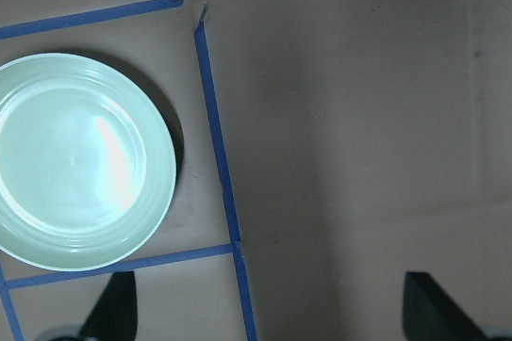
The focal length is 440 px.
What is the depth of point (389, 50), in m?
0.395
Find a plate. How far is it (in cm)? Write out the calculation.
Position in the image: (61, 147)
Endpoints: (46, 54), (79, 270)
Size in the image = √((79 - 46)² + (270 - 54)²) = 219 px
Real size ≈ 20.2 cm
Distance = focal length × real size / size in the image = 440 × 20.2 / 219 = 40.6 cm
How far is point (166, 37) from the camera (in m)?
0.389
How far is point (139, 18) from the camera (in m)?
0.384
